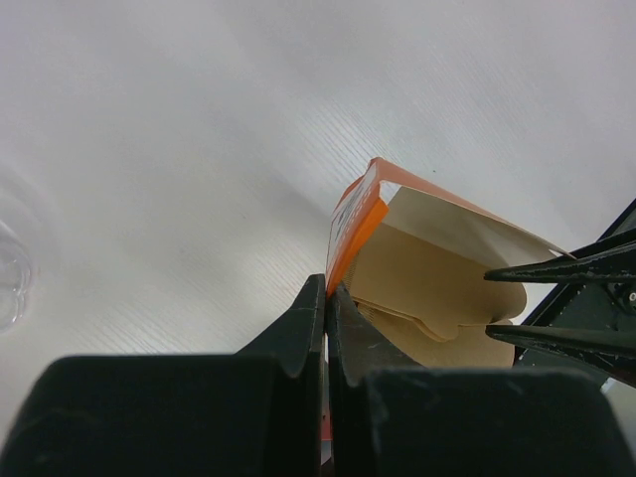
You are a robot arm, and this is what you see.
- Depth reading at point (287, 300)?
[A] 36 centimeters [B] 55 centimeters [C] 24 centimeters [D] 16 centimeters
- A
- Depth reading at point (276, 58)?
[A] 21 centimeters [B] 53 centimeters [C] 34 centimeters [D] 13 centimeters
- C
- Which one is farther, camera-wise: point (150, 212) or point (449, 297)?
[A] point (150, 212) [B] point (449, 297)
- A
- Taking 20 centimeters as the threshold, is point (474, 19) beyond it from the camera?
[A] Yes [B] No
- A
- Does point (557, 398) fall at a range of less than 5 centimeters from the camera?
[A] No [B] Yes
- B
